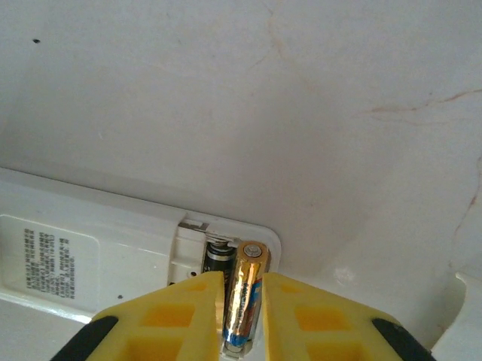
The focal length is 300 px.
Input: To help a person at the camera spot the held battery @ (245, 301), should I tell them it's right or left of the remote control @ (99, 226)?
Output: Right.
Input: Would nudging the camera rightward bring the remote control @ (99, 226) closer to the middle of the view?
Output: No.
